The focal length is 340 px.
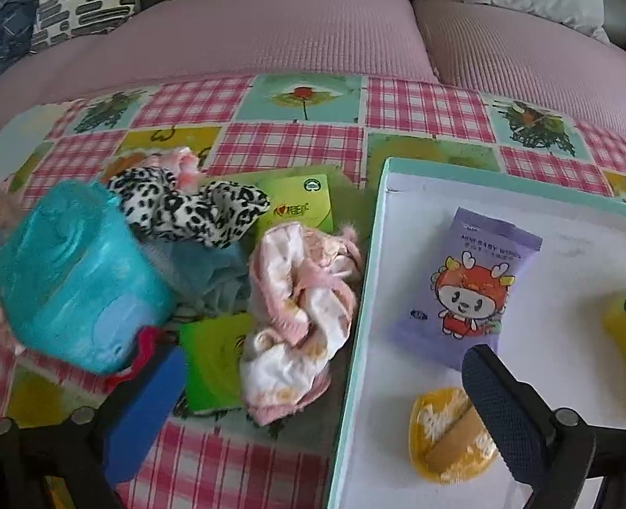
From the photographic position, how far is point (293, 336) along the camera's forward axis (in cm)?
13.2

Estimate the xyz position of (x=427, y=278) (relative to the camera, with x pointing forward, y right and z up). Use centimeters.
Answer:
(18.1, 6.5, -1.4)

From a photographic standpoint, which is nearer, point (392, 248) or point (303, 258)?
point (303, 258)

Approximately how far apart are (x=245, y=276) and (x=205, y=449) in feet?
0.332

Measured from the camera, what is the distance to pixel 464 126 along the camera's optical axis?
26.7 cm

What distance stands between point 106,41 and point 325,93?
60.4 cm

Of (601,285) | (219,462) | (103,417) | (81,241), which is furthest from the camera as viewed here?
(601,285)

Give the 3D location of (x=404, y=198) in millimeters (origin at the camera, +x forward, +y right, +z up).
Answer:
(224, 63, 39)

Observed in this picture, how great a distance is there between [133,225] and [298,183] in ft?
0.340

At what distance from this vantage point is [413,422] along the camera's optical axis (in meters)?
0.137

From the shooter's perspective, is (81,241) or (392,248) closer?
(81,241)

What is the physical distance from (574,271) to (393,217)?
13.8 cm

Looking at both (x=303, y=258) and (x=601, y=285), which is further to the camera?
(x=601, y=285)

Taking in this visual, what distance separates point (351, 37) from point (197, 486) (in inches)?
19.79

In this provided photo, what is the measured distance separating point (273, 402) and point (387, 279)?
0.333ft

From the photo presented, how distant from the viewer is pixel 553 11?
446mm

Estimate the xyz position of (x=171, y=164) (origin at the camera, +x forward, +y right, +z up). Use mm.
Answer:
(204, -95, 59)

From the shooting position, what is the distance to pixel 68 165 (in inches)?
11.06

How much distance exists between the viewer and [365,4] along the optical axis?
480mm

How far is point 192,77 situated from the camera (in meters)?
0.371

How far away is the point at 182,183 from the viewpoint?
21.0 centimetres

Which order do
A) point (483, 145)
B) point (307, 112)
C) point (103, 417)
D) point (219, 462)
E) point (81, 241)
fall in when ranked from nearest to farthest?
point (103, 417)
point (81, 241)
point (219, 462)
point (483, 145)
point (307, 112)

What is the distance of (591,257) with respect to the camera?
184 millimetres
